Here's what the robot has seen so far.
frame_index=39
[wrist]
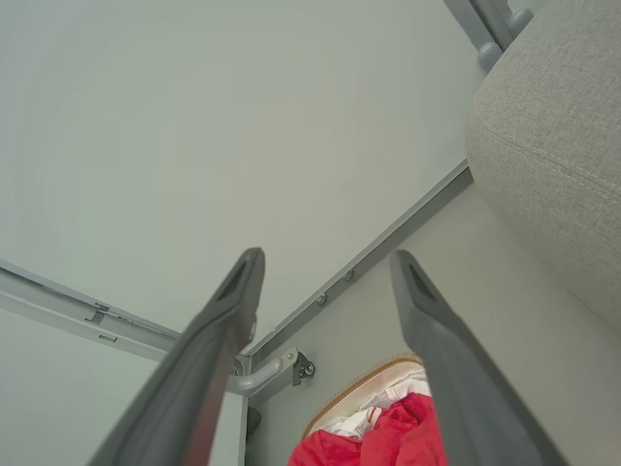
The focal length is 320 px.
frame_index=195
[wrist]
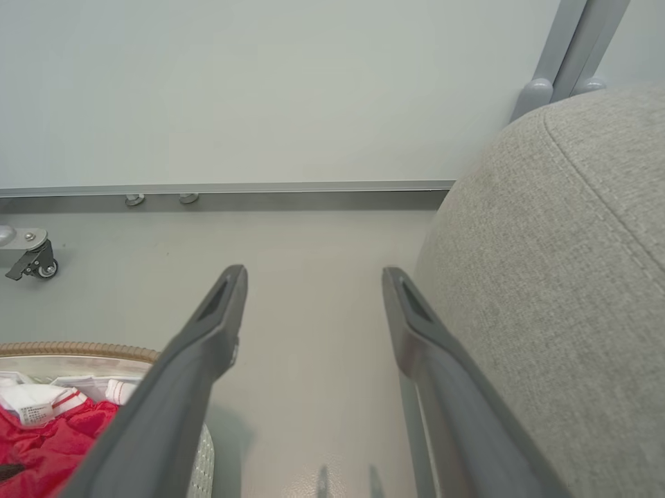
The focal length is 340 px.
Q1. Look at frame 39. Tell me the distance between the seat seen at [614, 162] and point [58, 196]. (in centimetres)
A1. approximately 79 cm

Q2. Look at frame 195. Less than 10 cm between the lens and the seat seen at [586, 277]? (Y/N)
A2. N

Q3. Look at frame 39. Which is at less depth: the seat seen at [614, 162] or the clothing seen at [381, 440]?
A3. the seat

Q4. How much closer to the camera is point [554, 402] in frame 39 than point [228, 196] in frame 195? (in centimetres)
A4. 25 cm

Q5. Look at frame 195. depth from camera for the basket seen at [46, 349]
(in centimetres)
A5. approximately 29 cm

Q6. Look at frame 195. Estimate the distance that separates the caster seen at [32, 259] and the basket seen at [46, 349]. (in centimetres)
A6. approximately 29 cm

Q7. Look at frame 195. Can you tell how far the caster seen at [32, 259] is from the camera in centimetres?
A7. approximately 48 cm

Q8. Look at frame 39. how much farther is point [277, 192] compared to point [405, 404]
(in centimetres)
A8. approximately 19 cm

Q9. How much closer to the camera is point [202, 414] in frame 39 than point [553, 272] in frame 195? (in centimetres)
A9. 9 cm

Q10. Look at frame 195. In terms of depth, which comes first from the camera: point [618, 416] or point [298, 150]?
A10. point [618, 416]

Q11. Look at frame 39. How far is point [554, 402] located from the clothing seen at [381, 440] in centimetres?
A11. approximately 23 cm

